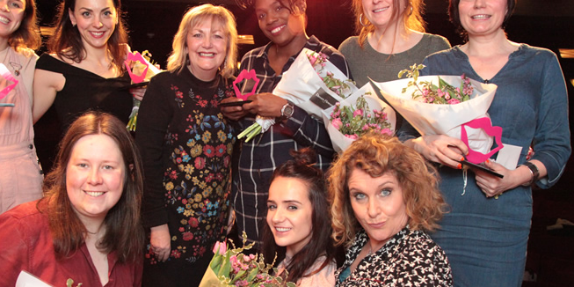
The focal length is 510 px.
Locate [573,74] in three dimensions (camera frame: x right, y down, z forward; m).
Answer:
(4.42, -1.06, 8.05)

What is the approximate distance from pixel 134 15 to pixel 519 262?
7.51m

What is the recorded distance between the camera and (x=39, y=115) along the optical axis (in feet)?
7.99

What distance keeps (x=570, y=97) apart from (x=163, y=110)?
302 inches

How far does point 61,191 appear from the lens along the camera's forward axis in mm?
1616

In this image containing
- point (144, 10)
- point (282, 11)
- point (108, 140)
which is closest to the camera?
point (108, 140)

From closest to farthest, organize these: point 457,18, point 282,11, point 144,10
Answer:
point 457,18, point 282,11, point 144,10

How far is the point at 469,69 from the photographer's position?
184cm

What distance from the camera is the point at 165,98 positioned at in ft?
7.18

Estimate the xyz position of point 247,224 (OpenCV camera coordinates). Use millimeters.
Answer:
(-179, 366, 2286)

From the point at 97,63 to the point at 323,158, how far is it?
1.21 meters

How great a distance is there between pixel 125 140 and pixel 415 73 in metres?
1.03

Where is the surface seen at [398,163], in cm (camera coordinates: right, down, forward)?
(37, 7, 170)

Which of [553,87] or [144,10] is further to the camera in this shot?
[144,10]

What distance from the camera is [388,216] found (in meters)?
1.66

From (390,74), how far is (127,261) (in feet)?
4.38

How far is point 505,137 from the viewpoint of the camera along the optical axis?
178 centimetres

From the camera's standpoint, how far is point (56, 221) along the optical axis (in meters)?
1.55

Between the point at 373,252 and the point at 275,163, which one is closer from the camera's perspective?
the point at 373,252

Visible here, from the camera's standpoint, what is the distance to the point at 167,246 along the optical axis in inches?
86.2

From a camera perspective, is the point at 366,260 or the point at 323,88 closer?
the point at 366,260

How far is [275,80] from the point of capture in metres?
2.34

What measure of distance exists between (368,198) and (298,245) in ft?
1.25
